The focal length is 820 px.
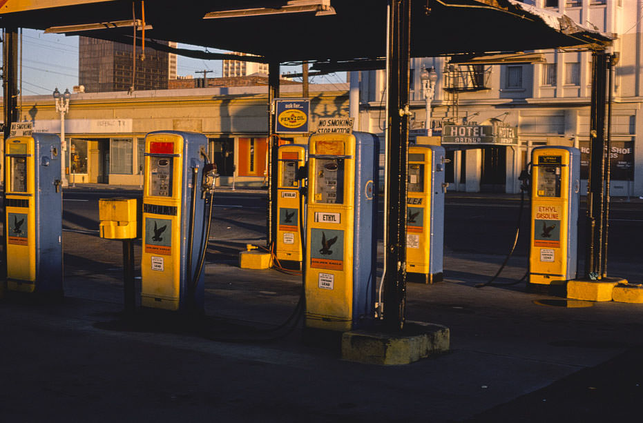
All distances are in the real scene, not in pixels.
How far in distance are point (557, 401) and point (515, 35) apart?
21.6 ft

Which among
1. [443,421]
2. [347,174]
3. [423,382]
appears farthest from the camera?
[347,174]

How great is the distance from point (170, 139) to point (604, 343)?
4766 millimetres

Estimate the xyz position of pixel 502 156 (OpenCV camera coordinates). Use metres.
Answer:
(9.99, -3.01, 45.31)

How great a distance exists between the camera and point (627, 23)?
42.3m

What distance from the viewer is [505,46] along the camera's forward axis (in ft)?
40.4

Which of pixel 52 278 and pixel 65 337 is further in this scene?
pixel 52 278

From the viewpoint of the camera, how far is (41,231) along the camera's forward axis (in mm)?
9914

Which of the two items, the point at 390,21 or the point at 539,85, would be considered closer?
the point at 390,21

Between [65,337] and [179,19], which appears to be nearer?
[65,337]

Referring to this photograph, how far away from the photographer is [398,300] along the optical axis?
7145mm

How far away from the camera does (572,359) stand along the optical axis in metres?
7.21

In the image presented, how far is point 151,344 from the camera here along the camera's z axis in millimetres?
7617

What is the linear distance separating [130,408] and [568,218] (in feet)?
24.7

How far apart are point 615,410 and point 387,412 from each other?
5.13 ft

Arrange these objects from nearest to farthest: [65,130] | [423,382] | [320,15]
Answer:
[423,382] → [320,15] → [65,130]

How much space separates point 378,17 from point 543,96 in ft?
114

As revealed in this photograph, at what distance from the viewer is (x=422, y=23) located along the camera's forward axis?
1077cm

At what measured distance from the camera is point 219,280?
1220 cm

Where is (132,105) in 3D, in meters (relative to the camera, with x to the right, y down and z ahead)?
(-12.47, -7.01, 54.09)

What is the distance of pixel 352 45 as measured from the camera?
42.7 ft

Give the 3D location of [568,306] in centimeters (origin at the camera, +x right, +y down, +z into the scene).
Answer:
(311, 120, 1037)

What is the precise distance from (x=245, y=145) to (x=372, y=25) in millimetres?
40345
